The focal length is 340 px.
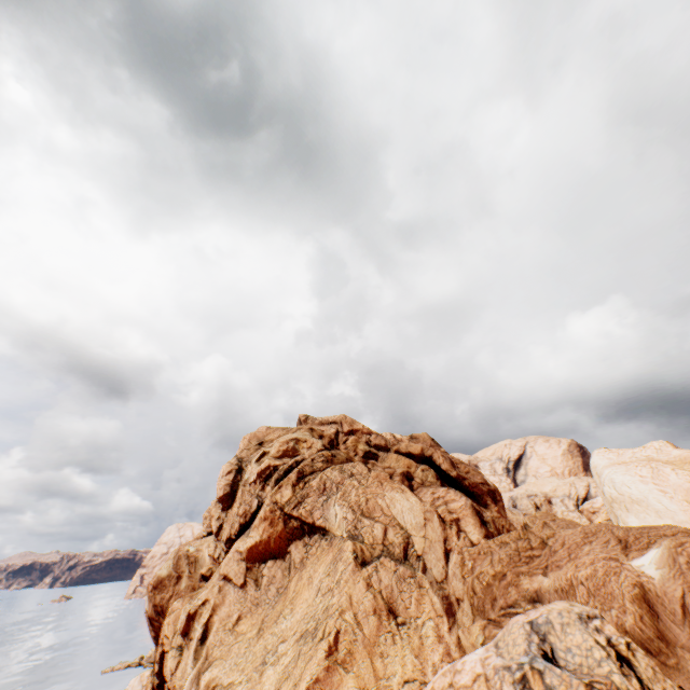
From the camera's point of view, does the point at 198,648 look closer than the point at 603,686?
No

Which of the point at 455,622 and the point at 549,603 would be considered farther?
the point at 455,622

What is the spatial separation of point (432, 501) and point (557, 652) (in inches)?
617

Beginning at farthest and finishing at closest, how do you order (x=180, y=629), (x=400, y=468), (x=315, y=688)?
(x=400, y=468) → (x=180, y=629) → (x=315, y=688)

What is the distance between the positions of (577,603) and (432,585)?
8.85m

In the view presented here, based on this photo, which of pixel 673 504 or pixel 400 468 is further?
pixel 400 468

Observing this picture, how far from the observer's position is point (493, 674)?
15953mm

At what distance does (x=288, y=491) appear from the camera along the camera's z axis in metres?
28.8

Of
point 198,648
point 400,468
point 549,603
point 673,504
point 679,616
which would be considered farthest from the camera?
point 400,468

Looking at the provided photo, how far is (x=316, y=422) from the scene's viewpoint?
39750 millimetres

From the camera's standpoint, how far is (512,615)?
20750 millimetres

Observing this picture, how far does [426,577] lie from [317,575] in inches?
302

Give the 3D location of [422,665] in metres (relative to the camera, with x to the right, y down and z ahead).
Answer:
(4.42, 18.38, 19.77)

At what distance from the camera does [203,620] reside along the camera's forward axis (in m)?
23.4

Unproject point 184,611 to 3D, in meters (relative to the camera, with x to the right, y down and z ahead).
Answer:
(-11.20, 18.67, 24.14)

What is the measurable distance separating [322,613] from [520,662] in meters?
11.2

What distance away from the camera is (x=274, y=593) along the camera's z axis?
24.4 meters

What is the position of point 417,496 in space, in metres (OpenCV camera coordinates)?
(6.40, 13.33, 30.36)

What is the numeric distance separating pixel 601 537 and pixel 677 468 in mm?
12287

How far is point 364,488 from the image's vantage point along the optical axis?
29.7 metres

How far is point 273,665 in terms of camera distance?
65.8 ft

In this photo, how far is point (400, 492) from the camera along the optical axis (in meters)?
30.1

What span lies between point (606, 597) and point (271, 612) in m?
19.9
